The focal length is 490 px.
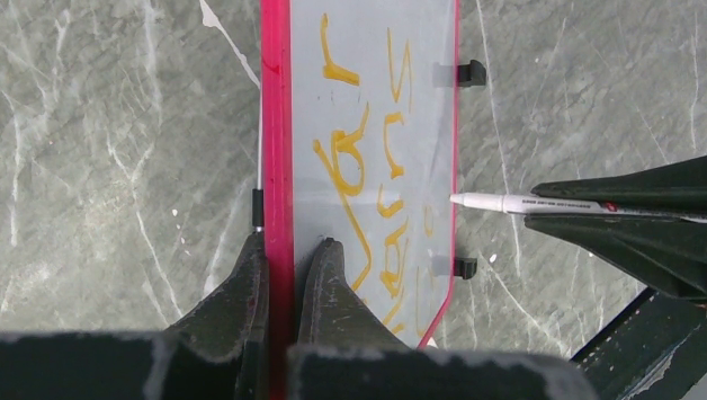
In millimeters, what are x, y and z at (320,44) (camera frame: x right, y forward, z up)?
(-10, 143, 46)

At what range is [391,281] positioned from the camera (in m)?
0.224

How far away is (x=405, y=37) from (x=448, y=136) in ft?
0.425

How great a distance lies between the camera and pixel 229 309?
0.089 m

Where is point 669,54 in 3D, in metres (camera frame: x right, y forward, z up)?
(0.295, 0.471, 0.136)

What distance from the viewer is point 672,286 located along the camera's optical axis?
24.1cm

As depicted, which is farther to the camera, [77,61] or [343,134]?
[77,61]

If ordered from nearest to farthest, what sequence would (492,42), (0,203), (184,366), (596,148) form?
1. (184,366)
2. (0,203)
3. (492,42)
4. (596,148)

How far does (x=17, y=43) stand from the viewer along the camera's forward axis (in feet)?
0.936

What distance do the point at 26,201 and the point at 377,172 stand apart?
0.790 feet

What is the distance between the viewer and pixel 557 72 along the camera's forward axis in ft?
1.408

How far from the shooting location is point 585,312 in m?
0.468

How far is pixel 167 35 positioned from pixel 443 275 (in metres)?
0.251

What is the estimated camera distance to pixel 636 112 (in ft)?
1.524

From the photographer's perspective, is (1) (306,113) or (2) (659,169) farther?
(2) (659,169)

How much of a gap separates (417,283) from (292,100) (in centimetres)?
17.5

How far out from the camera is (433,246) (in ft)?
1.025

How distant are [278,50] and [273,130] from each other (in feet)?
0.065

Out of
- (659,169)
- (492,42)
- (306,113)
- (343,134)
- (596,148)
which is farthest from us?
(596,148)

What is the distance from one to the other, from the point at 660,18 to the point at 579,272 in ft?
0.806

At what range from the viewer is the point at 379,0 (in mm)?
198

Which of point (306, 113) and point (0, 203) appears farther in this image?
point (0, 203)

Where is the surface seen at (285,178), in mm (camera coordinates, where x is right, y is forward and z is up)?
(-17, 120, 5)
